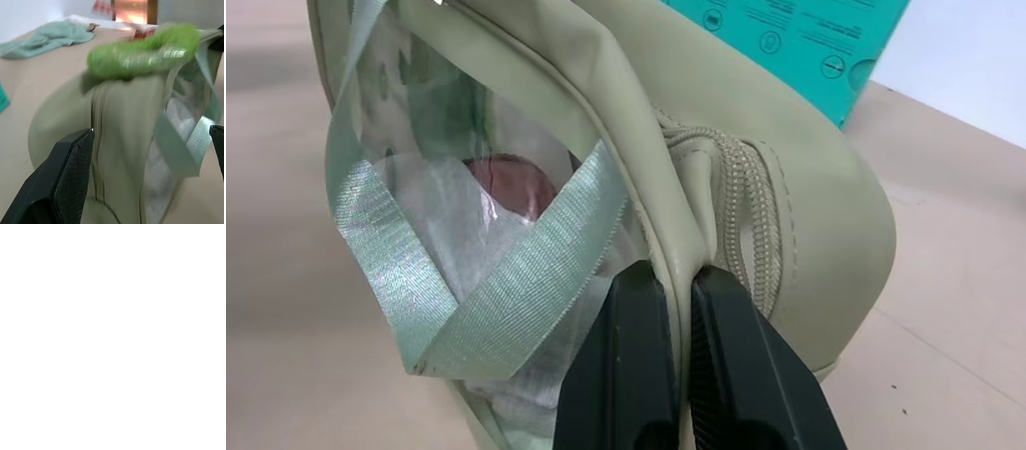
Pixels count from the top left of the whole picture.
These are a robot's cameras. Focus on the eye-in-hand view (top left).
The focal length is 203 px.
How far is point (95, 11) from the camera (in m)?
1.043
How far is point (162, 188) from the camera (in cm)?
19.4
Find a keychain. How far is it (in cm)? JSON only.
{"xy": [142, 49], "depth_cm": 13.1}
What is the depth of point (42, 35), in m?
0.564
